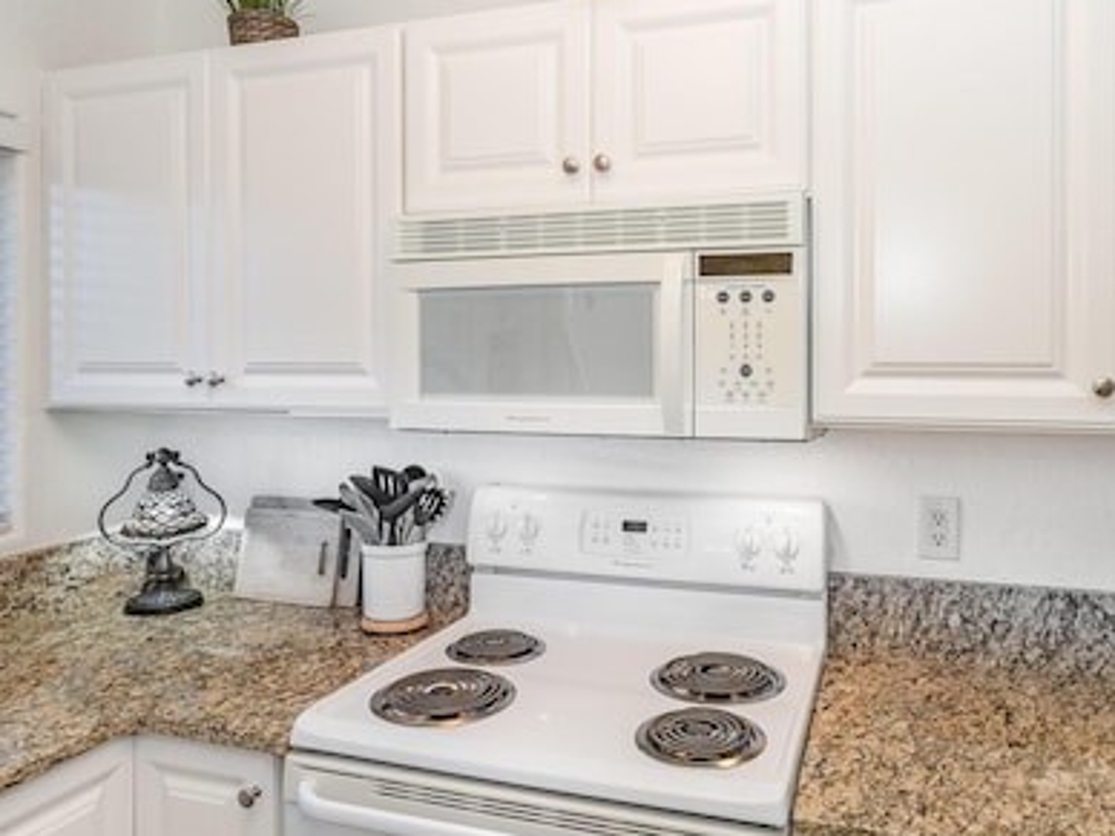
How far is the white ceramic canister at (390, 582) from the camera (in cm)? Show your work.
Edges: (394, 545), (394, 634)
True span ~ 19.8 cm
Apparent span = 634 - 545 = 89 px
Focal length ~ 840 px
Depth = focal length * true span / apparent span = 840 * 19.8 / 89 = 186.9 cm
